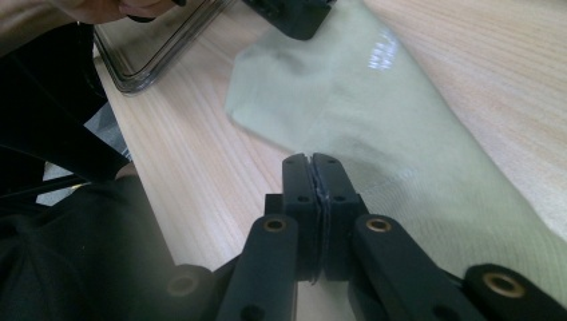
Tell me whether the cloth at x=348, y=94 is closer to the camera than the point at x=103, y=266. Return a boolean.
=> true
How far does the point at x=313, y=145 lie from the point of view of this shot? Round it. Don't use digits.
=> ten centimetres
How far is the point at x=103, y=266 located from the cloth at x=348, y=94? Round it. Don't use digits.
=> nineteen centimetres
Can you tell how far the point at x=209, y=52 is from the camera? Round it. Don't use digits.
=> nineteen centimetres
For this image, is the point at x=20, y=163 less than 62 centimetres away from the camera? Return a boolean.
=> false
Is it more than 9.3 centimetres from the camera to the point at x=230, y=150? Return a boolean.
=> true
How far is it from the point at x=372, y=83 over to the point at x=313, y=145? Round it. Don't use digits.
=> three centimetres
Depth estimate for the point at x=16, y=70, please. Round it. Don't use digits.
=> thirty-three centimetres
